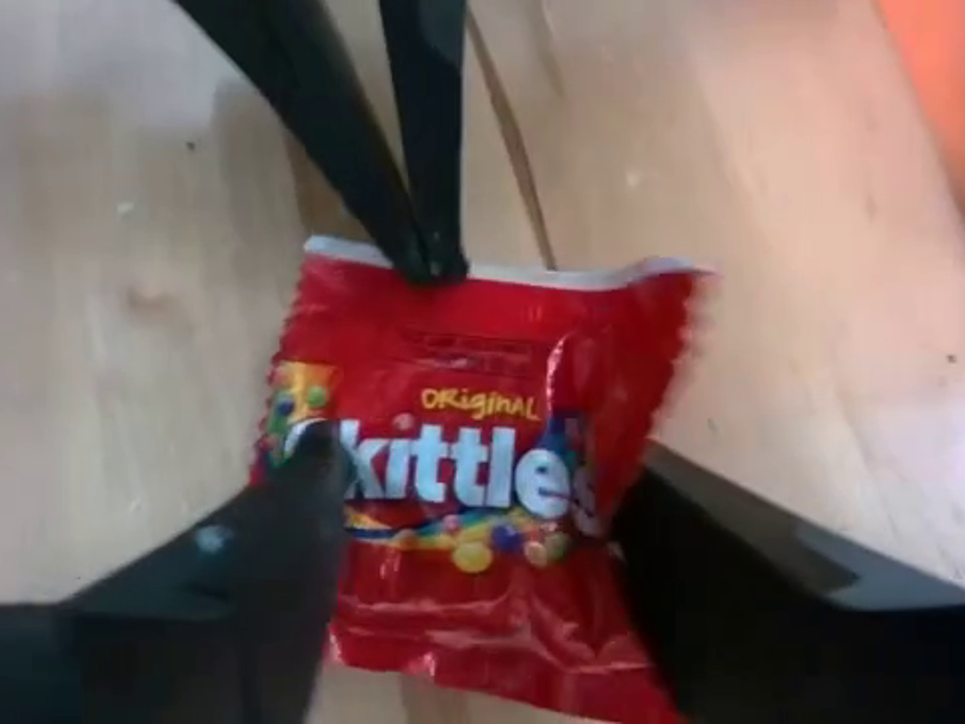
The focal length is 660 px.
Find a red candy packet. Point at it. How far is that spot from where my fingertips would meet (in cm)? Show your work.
Where the fingertips would meet: pixel (494, 469), depth ≈ 10.9 cm
Red candy packet: pixel (485, 381), depth ≈ 10.2 cm
Ahead = object depth - fingertip depth = 10.2 - 10.9 = -0.7 cm
Right of the fingertips ≈ -0.2 cm
Down from the fingertips ≈ -1.5 cm
Total distance = √(ahead² + right² + down²) = √((-0.7)² + (-0.2)² + (-1.5)²) = 1.7 cm
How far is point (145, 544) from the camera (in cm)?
10.2
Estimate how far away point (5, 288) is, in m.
0.11
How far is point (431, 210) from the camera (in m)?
0.11
